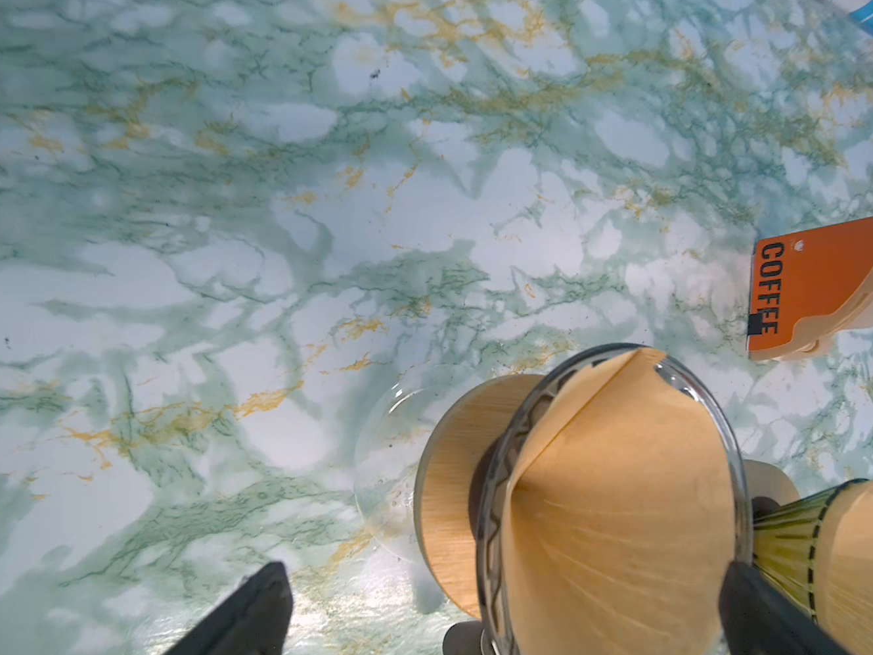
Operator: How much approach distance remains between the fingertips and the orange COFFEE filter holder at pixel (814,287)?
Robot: I'd say 31.5 cm.
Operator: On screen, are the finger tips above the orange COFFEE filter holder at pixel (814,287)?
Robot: No.
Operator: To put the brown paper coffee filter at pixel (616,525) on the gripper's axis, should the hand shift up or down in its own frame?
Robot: For pointing at the brown paper coffee filter at pixel (616,525), the required vertical shift in gripper coordinates is down.
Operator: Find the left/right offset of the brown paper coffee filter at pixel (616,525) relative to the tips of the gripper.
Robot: About 4.7 cm right.
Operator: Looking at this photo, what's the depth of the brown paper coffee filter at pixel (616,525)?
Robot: It's roughly 17.8 cm from the lens.
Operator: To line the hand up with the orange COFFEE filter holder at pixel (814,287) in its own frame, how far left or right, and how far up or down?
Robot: The gripper should go 29.0 cm right and 6.2 cm down.
